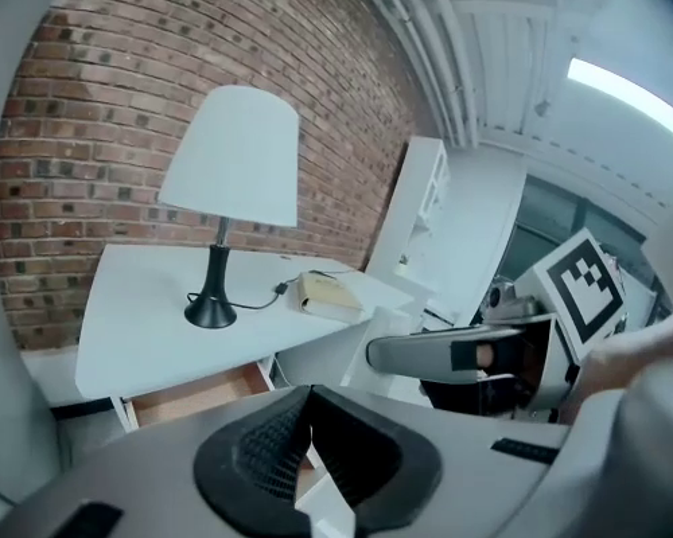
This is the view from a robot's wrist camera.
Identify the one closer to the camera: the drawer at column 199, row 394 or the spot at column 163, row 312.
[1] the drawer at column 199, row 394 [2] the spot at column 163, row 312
2

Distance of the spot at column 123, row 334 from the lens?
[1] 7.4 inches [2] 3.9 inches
1

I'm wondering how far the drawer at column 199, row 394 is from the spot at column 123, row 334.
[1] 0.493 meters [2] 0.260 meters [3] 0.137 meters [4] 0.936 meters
2

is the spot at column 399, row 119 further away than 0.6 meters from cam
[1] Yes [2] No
1

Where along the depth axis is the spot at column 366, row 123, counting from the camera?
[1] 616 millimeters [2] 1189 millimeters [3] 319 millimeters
2

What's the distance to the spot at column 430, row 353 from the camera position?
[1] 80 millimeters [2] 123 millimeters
2

